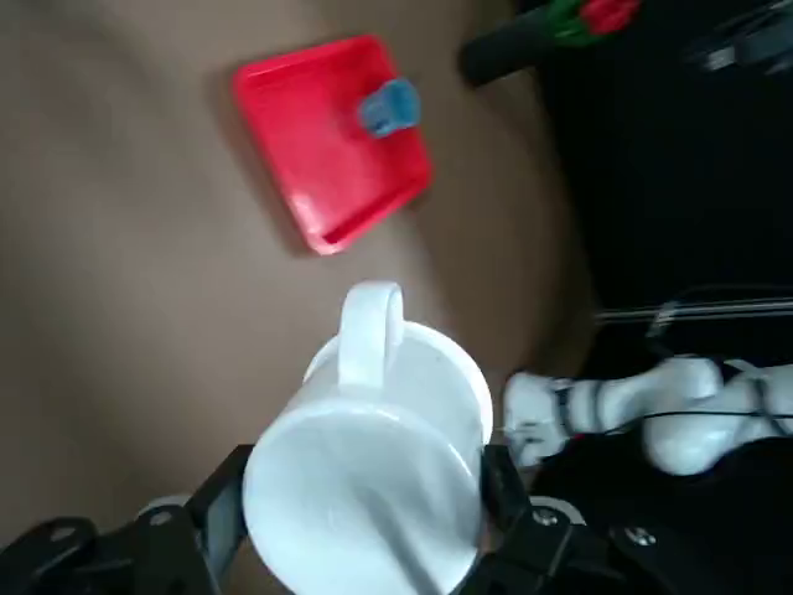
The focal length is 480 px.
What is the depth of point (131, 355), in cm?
49.0
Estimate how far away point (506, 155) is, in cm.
114.4
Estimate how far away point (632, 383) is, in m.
0.908
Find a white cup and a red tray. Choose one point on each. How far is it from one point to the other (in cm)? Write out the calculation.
White cup: at (362, 501), depth ≈ 12.3 cm
Red tray: at (342, 179), depth ≈ 73.9 cm
Offset in the image plane ≈ 25.5 cm
Depth offset = 73.9 − 12.3 = 61.6 cm
Distance = √(offset in the image plane² + depth offset²) = √(25.5² + 61.6²) = 66.7 cm
